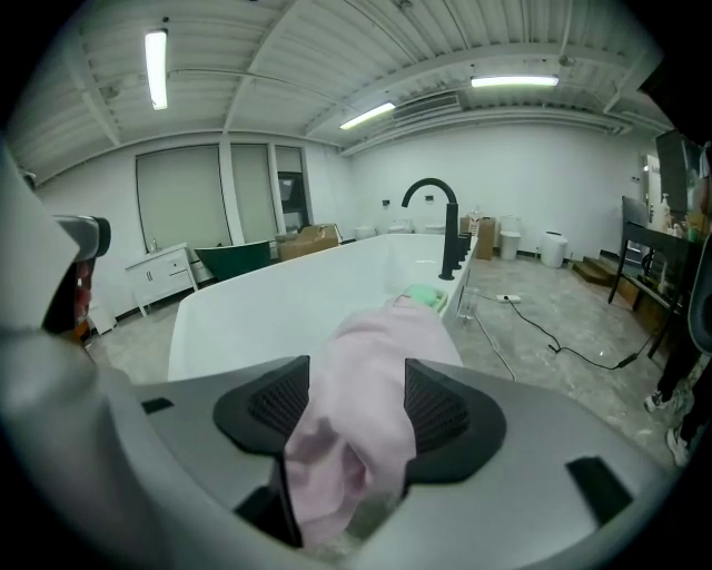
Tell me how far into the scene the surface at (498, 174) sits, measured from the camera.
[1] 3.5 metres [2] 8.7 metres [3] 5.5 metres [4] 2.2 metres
4
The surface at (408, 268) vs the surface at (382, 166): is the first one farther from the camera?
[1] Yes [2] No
2
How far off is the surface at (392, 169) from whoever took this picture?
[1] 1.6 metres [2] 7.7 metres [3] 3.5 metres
3
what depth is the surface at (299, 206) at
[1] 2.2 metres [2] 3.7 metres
2
